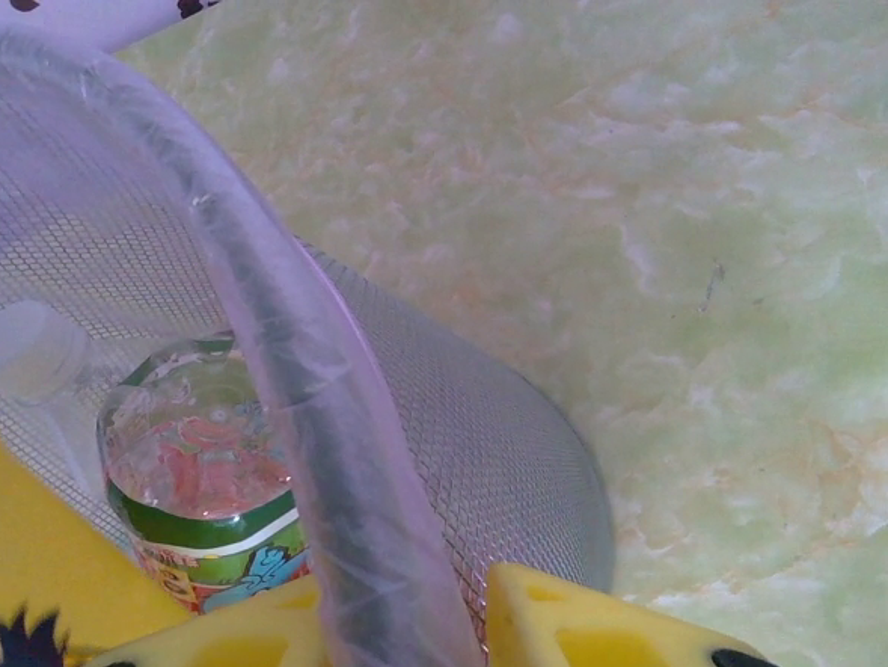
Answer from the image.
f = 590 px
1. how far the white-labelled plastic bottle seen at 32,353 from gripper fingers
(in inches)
The gap is 6.4in.
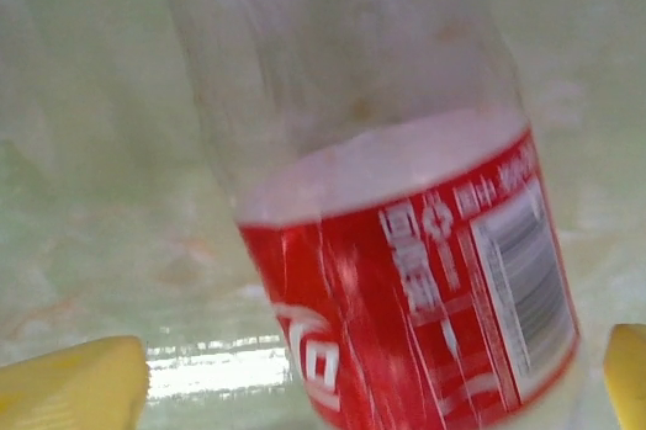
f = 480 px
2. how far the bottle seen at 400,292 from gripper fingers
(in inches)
The gap is 1.0in.
